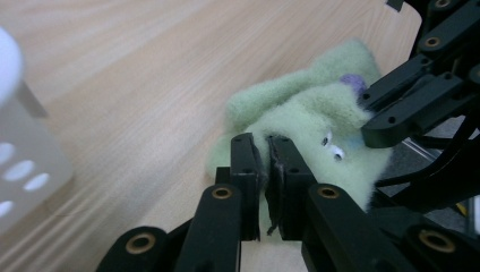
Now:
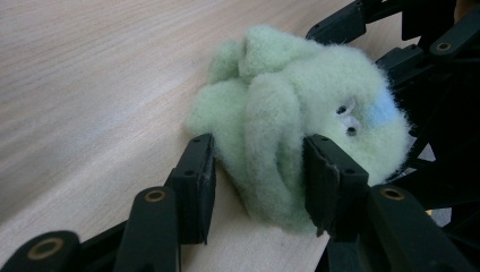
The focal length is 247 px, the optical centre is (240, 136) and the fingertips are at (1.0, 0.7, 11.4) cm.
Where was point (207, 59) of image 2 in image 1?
[219, 113]
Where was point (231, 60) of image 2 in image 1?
[231, 118]
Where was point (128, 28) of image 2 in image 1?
[156, 105]
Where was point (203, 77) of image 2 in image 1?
[218, 128]
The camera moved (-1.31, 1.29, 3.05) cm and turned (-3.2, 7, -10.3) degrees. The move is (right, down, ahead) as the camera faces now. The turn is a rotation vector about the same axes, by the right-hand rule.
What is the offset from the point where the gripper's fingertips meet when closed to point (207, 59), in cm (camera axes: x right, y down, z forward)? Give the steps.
Same point in image 1: (219, 113)
Lens distortion: small
Corrected for the turn = (219, 113) rotated by (3.2, -7, 10.3) degrees = (194, 92)
Shift in y = 92 - 59 = 33 px
Pixels from centre = 92 - 136 = -44 px
Depth = (focal length * move down - pixels from centre * move ahead) / shift = (247 * 1.29 - (-44) * 3.05) / 33 = (318.63 - (-134.2)) / 33 = 452.83 / 33 = 13.7 cm
Right of the camera = (x - centre x) * depth / focal length = (207 - 240) * 13.7 / 247 = -1.8 cm
Down from the camera = (y - centre y) * depth / focal length = (59 - 136) * 13.7 / 247 = -4.3 cm
From the fingertips = (right, down, depth) - fingertips = (-1.8, -4.3, 13.7) - (1.0, 0.7, 11.4) = (-2.8, -5.0, 2.3) cm
Between the fingers? no
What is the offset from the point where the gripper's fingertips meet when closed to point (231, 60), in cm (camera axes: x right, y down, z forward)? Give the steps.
Same point in image 1: (231, 118)
Lens distortion: small
Corrected for the turn = (231, 118) rotated by (3.2, -7, 10.3) degrees = (205, 100)
Shift in y = 100 - 60 = 40 px
Pixels from centre = 100 - 136 = -36 px
Depth = (focal length * move down - pixels from centre * move ahead) / shift = (247 * 1.29 - (-36) * 3.05) / 40 = (318.63 - (-109.8)) / 40 = 428.43 / 40 = 10.7 cm
Right of the camera = (x - centre x) * depth / focal length = (231 - 240) * 10.7 / 247 = -0.4 cm
Down from the camera = (y - centre y) * depth / focal length = (60 - 136) * 10.7 / 247 = -3.3 cm
From the fingertips = (right, down, depth) - fingertips = (-0.4, -3.3, 10.7) - (1.0, 0.7, 11.4) = (-1.4, -4.0, -0.7) cm
Between the fingers? no
